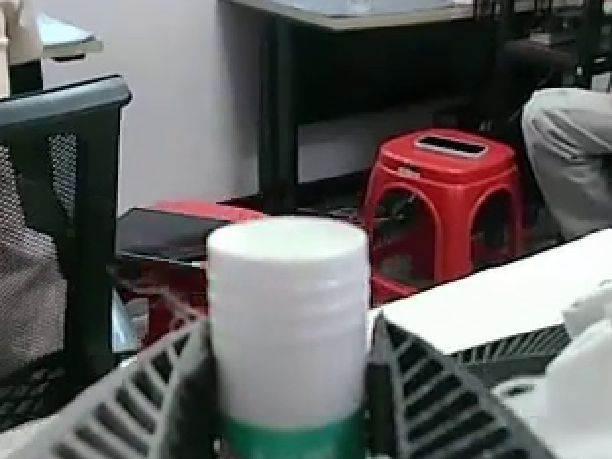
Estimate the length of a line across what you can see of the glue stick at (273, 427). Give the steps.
Physical size ≈ 1.9 cm
Endpoints: (222, 427), (361, 427)
Size in pixels = 361 - 222 = 139 px
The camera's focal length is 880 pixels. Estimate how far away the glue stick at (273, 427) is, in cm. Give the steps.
Distance from the camera = focal length × physical size / size in pixels = 880 × 1.9 / 139 = 12.0 cm
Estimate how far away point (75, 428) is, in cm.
10.1
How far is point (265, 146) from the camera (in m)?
2.640
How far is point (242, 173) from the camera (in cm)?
268.2
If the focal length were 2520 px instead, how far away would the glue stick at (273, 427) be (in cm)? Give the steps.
Distance from the camera = focal length × physical size / size in pixels = 2520 × 1.9 / 139 = 34.4 cm
